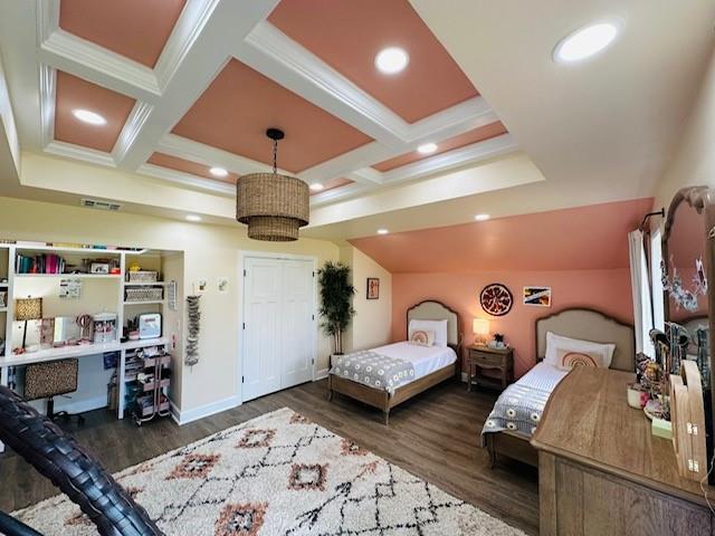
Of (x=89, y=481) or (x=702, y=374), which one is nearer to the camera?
(x=89, y=481)

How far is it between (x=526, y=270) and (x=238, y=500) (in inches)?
165

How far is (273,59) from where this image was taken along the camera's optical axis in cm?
140

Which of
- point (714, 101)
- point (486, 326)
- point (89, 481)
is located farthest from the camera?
point (486, 326)

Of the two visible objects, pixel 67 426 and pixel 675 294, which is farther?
pixel 67 426

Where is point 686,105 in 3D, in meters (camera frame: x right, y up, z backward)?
(1.42, 0.70, -1.36)

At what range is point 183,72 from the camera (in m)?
1.45

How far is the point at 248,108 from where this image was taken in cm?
192

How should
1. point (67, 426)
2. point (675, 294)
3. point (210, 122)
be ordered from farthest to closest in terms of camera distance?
point (67, 426) → point (210, 122) → point (675, 294)

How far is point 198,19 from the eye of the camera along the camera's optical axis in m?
1.21

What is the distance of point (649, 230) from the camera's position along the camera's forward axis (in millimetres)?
2604

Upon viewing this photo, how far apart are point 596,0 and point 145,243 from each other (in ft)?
13.1

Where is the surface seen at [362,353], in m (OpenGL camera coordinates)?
(0.07, -1.21, -4.45)

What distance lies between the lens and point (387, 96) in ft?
5.87

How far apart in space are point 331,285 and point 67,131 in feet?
11.6

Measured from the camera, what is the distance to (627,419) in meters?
1.50

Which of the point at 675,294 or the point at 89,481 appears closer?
the point at 89,481

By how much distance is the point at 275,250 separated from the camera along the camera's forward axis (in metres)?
4.54

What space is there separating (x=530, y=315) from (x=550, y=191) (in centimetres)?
243

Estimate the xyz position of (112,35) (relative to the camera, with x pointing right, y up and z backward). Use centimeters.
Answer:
(-107, 102, -138)

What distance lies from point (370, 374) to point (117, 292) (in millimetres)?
3326

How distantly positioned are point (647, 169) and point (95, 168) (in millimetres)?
4116

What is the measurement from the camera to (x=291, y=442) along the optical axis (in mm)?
3109
